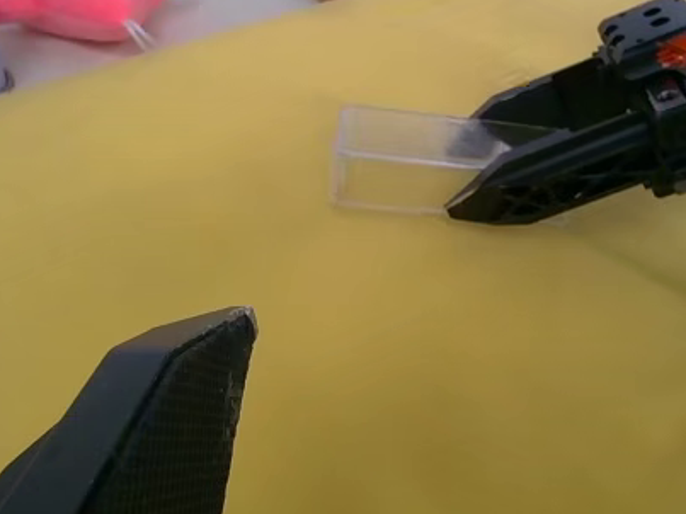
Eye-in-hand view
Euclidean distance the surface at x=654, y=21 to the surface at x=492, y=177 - 3.0 in
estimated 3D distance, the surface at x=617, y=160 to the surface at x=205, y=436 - 7.2 in
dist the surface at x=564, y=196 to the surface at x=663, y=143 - 1.6 in
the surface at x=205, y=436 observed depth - 3.2 in
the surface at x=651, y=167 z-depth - 8.6 in
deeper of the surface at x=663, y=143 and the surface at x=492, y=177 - the surface at x=492, y=177
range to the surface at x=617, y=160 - 8.6 in
